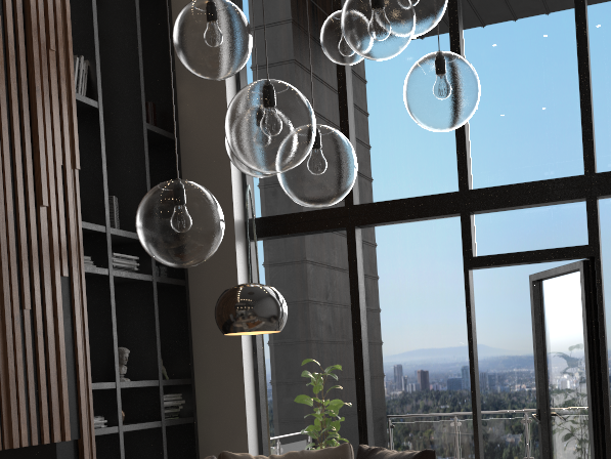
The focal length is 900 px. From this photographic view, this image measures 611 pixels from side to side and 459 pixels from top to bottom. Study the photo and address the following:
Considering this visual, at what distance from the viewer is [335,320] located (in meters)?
6.69

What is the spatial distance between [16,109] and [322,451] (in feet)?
8.32

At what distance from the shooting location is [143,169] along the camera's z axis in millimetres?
6609

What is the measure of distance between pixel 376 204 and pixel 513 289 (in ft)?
58.4

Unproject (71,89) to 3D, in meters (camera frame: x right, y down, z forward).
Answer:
(-1.39, -0.81, 5.66)

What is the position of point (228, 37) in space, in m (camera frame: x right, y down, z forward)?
(-0.22, -0.55, 2.77)

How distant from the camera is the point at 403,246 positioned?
21.5ft

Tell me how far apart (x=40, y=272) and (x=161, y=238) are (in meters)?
2.99

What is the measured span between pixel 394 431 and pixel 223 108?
107 inches

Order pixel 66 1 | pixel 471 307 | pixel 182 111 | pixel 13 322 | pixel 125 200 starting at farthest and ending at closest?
pixel 182 111 → pixel 125 200 → pixel 471 307 → pixel 66 1 → pixel 13 322

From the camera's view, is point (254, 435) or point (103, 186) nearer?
point (103, 186)

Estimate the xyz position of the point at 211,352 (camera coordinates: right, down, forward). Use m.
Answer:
(-0.71, 0.93, 6.77)

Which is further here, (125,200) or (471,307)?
(125,200)

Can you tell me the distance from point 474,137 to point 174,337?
8.75ft

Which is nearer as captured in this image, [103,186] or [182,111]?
[103,186]

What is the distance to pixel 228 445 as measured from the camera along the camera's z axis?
661cm

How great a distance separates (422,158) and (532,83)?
91 cm

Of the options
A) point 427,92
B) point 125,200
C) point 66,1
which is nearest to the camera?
point 427,92

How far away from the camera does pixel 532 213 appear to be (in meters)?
6.20

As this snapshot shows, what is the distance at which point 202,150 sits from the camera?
700 cm

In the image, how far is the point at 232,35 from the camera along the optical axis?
2.78 metres

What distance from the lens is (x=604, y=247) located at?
5972 mm

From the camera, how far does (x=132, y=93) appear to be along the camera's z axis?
672 centimetres
